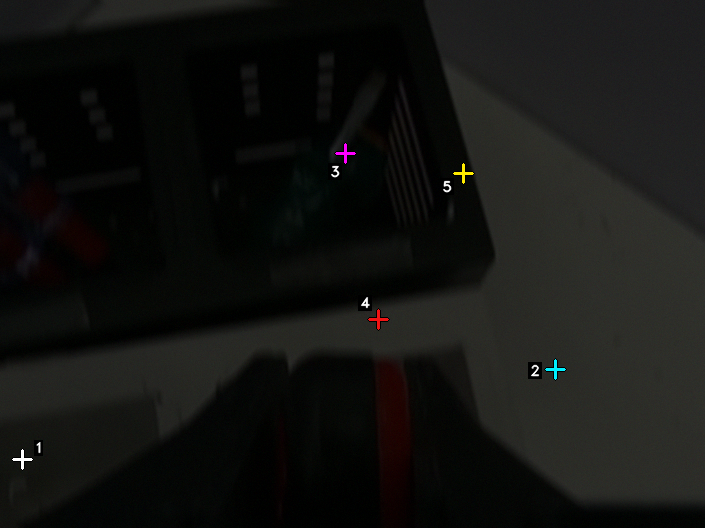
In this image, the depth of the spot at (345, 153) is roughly 33.5 centimetres.
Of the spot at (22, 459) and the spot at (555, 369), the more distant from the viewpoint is the spot at (555, 369).
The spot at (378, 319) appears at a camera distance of 26.3 centimetres.
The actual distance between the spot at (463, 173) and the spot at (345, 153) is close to 6.8 centimetres.
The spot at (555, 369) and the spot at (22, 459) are 23.0 centimetres apart.
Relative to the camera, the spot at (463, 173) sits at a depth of 28.1 centimetres.
